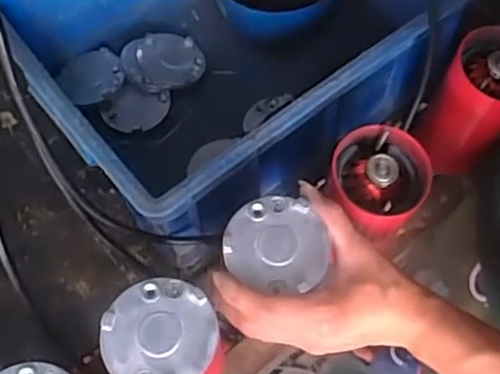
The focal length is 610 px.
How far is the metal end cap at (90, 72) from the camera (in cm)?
67.2
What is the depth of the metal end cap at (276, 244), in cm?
43.3
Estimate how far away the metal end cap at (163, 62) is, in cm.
67.7
